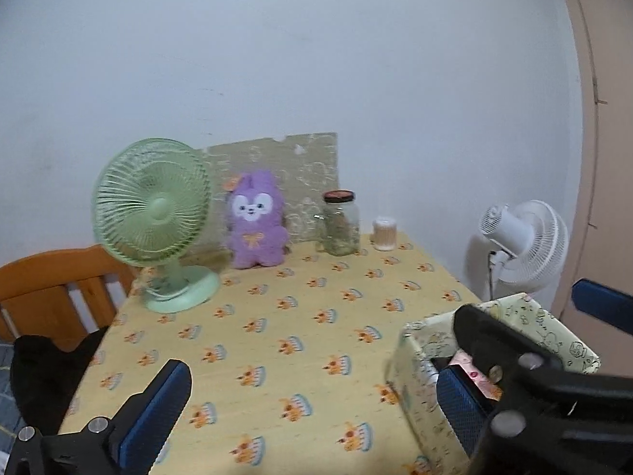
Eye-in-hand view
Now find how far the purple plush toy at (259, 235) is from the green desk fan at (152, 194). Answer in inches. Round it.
about 11 inches
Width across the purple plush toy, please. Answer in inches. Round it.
about 4 inches
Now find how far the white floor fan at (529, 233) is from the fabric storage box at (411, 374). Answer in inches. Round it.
about 27 inches
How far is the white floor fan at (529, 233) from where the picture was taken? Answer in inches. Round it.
about 26 inches
